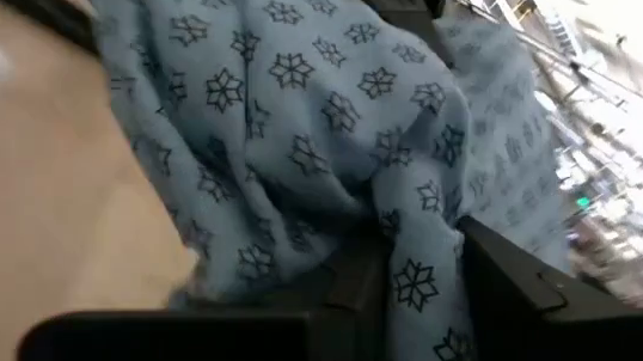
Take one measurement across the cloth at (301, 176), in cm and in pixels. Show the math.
True size: about 7.9 cm
Edges: (261, 292), (362, 4)
Size in pixels = sqrt((362 - 261)^2 + (292 - 4)^2) = 305 px
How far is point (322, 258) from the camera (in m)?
0.093
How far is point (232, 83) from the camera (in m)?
0.092
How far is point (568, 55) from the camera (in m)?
4.476
